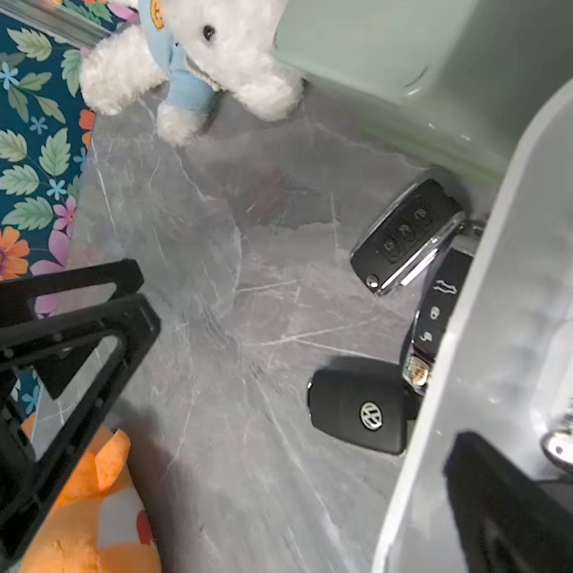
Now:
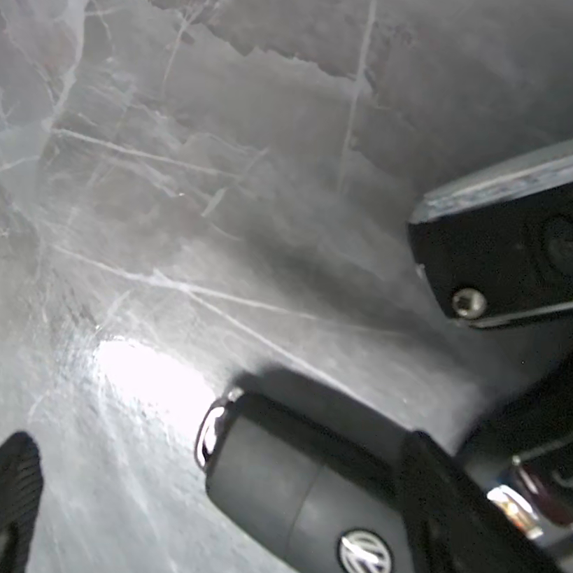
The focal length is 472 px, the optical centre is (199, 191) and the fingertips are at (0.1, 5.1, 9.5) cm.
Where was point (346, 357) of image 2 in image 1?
[360, 339]
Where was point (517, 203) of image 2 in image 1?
[371, 237]
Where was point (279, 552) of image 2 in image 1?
[341, 435]
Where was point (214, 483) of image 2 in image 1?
[312, 416]
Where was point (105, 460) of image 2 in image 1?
[279, 445]
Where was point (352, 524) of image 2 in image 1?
[363, 401]
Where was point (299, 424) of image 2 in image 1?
[340, 373]
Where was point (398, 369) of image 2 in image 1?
[380, 335]
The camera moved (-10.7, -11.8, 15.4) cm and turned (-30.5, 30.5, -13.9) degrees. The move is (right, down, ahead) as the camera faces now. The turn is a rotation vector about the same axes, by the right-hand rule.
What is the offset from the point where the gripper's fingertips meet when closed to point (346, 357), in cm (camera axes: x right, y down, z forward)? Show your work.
In image 1: (360, 339)
Lens distortion: small
Without the rotation = (360, 339) rotated by (30.5, -30.5, 13.9) degrees = (90, 79)
Parallax in y = 79 - 357 = -278 px
Pixels from centre = 79 - 191 = -112 px
Depth = (focal length * move down - pixels from centre * move ahead) / parallax = (472 * (-11.8) - (-112) * 15.4) / (-278) = (-5569.6 - (-1724.8)) / (-278) = -3844.8 / (-278) = 13.8 cm
Right of the camera ~ 4.3 cm
Down from the camera ~ 4.5 cm
From the fingertips = (right, down, depth) - fingertips = (4.3, 4.5, 13.8) - (0.1, 5.1, 9.5) = (4.2, -0.6, 4.3) cm
Between the fingers? no
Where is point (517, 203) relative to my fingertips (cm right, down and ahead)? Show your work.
In image 1: (371, 237)
Lens distortion: small
Without the rotation = (371, 237) rotated by (30.5, -30.5, 13.9) degrees = (128, -17)
Parallax in x = 128 - 517 = -389 px
Pixels from centre = 128 - 199 = -71 px
Depth = (focal length * move right - pixels from centre * move ahead) / parallax = (472 * (-10.7) - (-71) * 15.4) / (-389) = (-5050.4 - (-1093.4)) / (-389) = -3957 / (-389) = 10.2 cm
Right of the camera = (x - centre x) * depth / focal length = (517 - 199) * 10.2 / 472 = 6.9 cm
Down from the camera = (y - centre y) * depth / focal length = (203 - 191) * 10.2 / 472 = 0.3 cm
From the fingertips = (right, down, depth) - fingertips = (6.9, 0.3, 10.2) - (0.1, 5.1, 9.5) = (6.8, -4.8, 0.7) cm
Between the fingers? no
